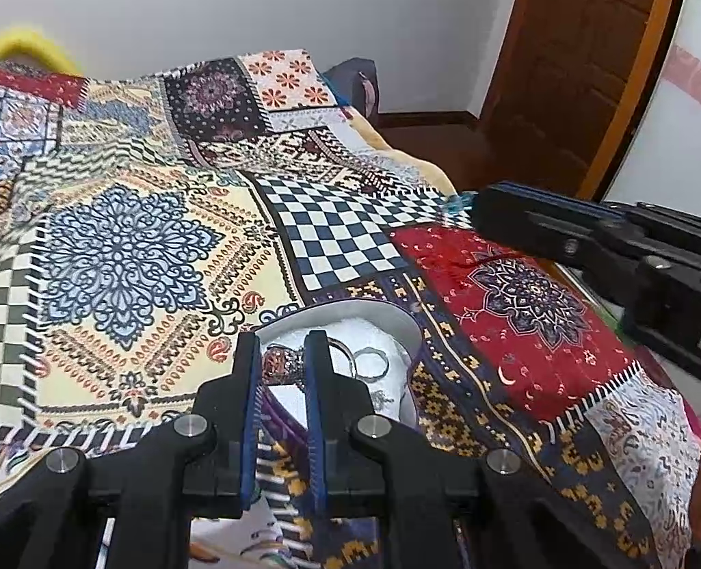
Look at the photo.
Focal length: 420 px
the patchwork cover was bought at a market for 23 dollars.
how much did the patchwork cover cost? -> it cost 23 dollars.
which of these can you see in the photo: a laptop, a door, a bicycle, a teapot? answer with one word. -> door
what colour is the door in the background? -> dark brown
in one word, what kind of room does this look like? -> bedroom
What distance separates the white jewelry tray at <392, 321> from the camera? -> About 244 mm
